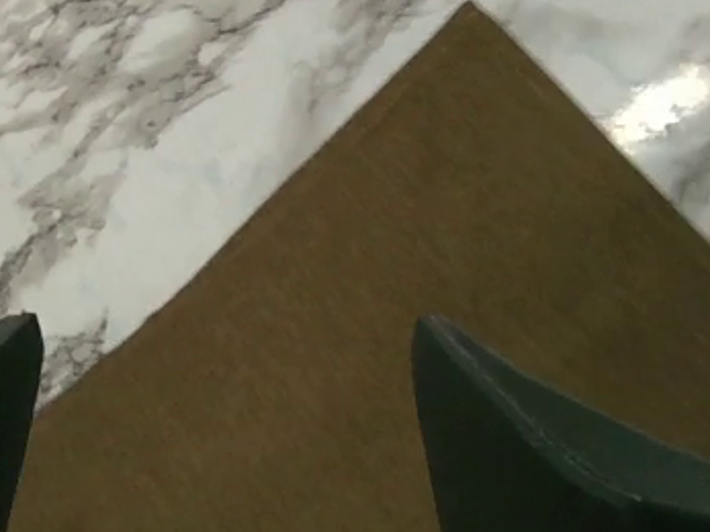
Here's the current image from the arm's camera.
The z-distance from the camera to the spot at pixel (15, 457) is 0.13 m.
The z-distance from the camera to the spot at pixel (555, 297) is 0.35 m.
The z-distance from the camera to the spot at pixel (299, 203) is 0.36 m.
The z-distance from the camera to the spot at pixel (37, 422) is 0.37 m.
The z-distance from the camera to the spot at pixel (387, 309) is 0.35 m.
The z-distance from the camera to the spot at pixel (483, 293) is 0.35 m.
